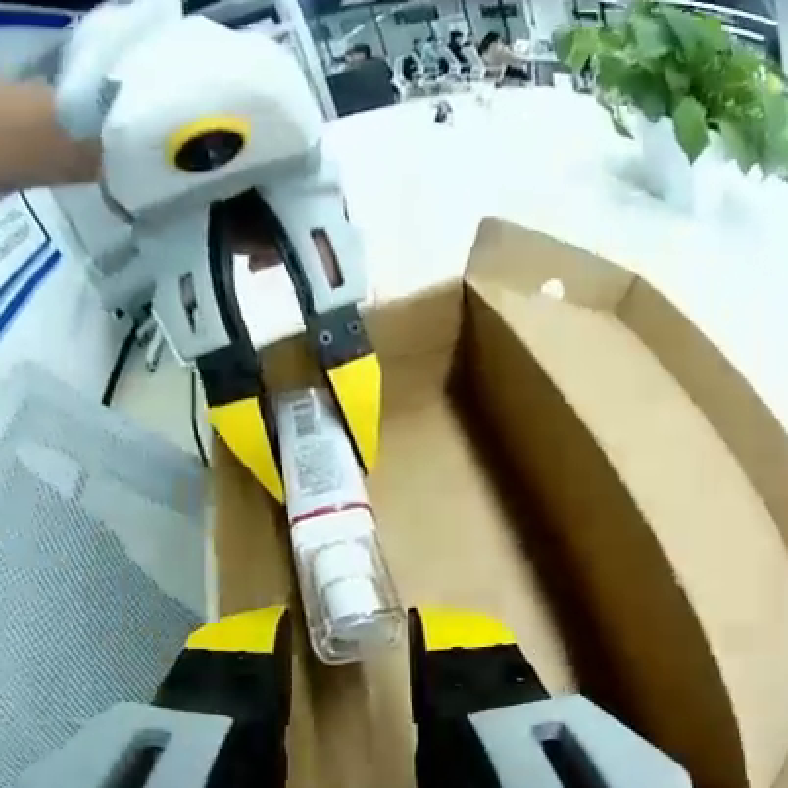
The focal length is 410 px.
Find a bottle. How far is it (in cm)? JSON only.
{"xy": [351, 602], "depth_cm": 10.8}
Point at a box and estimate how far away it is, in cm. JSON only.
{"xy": [587, 483], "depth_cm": 15.0}
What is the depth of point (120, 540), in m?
0.247
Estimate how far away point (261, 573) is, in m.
0.185
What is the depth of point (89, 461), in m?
0.246
